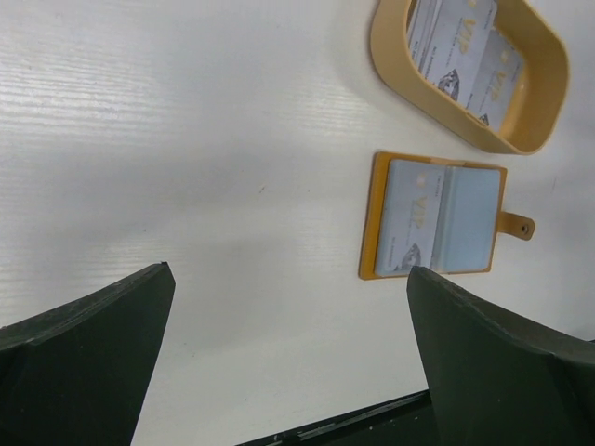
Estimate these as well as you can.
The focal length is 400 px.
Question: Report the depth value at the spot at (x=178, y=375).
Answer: Approximately 26.9 centimetres.

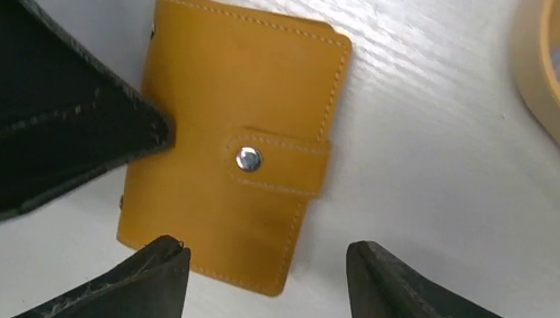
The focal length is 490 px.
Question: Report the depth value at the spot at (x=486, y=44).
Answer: Approximately 18.1 centimetres.

